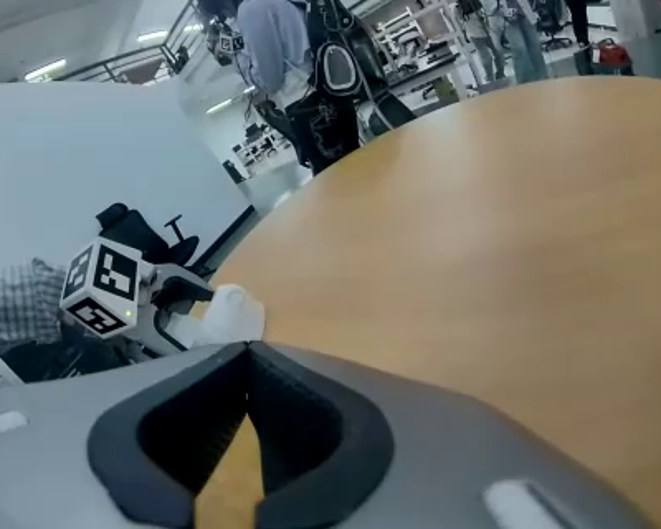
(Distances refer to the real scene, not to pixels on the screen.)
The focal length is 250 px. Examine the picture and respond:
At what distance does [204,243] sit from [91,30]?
18.732ft

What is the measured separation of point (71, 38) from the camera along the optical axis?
6.442ft

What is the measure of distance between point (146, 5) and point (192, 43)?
1770mm

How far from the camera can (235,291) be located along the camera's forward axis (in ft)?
1.03

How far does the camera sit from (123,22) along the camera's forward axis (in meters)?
2.61

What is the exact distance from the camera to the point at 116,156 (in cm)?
169.6

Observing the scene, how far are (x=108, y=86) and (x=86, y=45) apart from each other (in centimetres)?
405.8

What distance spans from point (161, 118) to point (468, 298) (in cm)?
322.5

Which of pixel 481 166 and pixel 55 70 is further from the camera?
pixel 55 70

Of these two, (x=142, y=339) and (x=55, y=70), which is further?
(x=55, y=70)

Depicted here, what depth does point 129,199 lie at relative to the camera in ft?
6.00

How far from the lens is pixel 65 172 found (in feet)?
4.22

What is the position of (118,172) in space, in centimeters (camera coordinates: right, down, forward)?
(-201.6, -85.7, 172.1)

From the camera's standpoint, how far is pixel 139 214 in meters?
1.90

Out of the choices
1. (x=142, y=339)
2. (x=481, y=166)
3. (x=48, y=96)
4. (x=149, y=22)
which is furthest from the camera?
(x=149, y=22)

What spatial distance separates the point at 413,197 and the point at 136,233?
2.36m

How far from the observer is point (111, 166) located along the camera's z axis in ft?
5.45

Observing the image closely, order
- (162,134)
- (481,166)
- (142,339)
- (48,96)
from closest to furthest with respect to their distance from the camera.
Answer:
(142,339)
(481,166)
(48,96)
(162,134)

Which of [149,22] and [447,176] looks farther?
[149,22]

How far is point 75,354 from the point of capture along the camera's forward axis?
1006 millimetres

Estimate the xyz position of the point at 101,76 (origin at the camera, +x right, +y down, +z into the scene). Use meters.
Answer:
(-3.497, -3.001, 2.166)

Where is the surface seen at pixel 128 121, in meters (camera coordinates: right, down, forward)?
(-2.065, -1.497, 1.770)

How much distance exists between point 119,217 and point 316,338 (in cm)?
240.8
